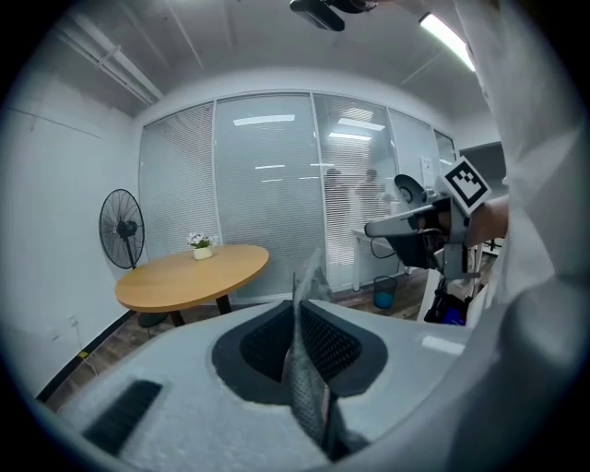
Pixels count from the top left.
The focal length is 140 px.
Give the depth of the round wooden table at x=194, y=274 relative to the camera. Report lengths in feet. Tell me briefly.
I'd say 2.0 feet.
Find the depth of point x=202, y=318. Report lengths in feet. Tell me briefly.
The camera is 3.9 feet from point x=202, y=318.
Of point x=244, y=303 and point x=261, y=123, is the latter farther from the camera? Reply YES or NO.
NO
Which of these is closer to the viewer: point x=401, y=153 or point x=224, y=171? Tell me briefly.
Point x=224, y=171.
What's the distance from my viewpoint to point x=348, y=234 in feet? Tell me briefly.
About 5.0 feet from the camera.
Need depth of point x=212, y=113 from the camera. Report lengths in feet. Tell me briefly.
About 3.7 feet from the camera.
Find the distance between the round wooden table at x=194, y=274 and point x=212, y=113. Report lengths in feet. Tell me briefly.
approx 5.5 feet
